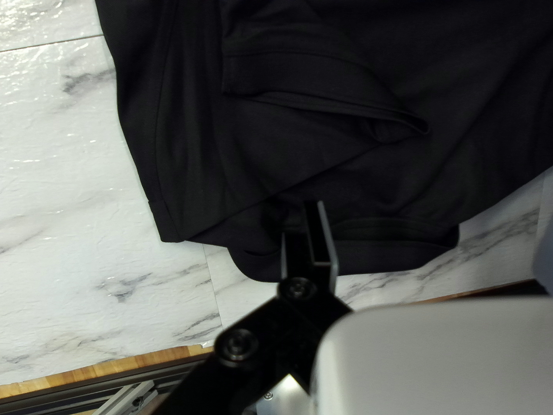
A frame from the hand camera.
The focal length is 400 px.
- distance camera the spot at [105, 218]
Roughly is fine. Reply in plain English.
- Somewhere near 0.32 m.
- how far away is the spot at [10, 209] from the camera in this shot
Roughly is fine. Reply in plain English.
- 0.30 m.
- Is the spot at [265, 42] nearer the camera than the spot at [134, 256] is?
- Yes.
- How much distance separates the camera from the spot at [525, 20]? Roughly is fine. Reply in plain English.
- The spot at [525, 20] sits about 0.30 m away.
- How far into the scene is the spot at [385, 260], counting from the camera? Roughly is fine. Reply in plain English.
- The spot at [385, 260] sits about 0.33 m away.
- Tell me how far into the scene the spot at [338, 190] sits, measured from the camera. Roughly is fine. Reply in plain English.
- It's 0.33 m away.
